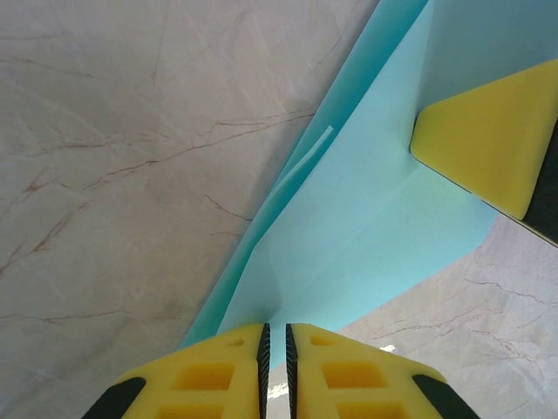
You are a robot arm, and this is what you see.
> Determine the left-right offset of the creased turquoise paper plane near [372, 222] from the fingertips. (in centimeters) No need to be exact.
3 cm right
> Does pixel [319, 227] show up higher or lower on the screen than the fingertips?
Higher
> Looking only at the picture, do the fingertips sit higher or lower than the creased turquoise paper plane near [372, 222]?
Lower
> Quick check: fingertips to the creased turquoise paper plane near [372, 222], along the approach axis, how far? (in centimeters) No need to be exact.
3 cm
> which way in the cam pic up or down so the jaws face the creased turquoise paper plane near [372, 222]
Up
